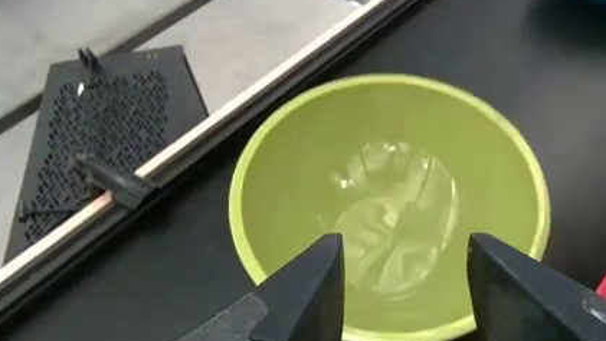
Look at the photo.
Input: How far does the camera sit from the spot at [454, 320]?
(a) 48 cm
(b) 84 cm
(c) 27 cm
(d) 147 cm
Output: c
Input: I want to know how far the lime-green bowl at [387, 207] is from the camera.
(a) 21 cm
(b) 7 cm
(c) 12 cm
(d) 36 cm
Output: d
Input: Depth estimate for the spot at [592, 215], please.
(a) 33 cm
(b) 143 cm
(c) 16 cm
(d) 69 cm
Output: a
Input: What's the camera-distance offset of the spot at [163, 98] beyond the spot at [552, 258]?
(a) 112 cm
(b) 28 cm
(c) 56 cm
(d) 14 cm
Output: c
